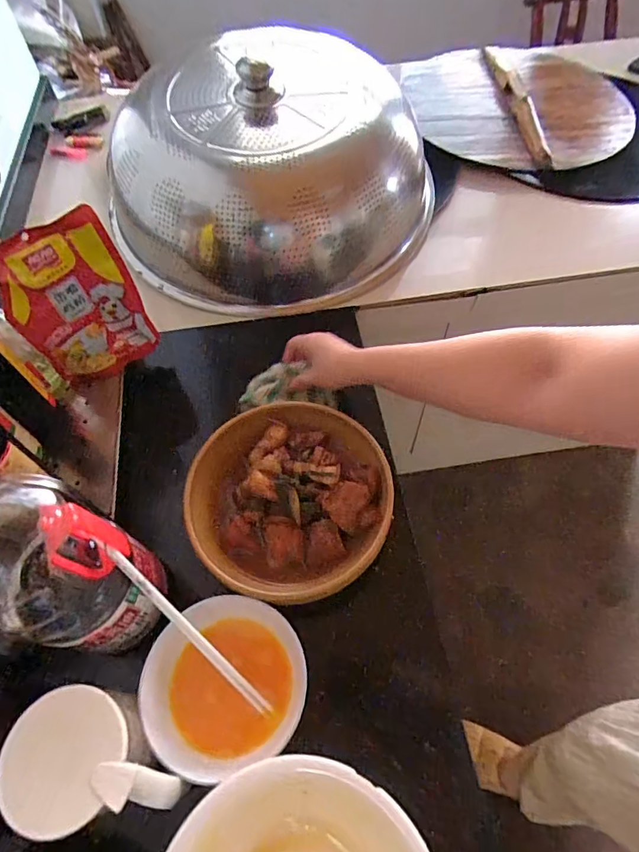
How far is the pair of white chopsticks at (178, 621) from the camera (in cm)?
42.0
